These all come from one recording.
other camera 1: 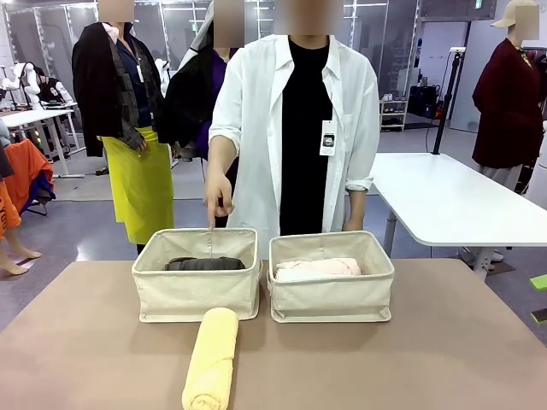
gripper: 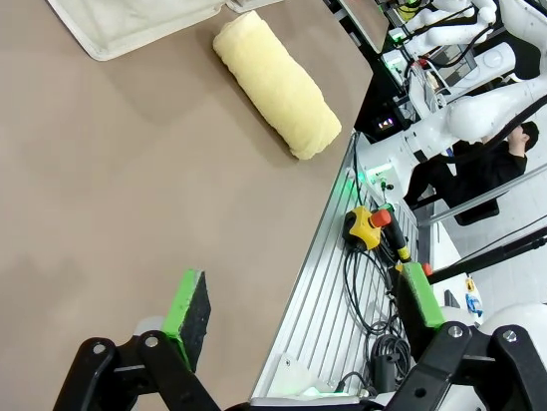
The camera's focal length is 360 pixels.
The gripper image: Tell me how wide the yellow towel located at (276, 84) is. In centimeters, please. 8.2 cm
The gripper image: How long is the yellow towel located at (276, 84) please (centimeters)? 21.1 cm
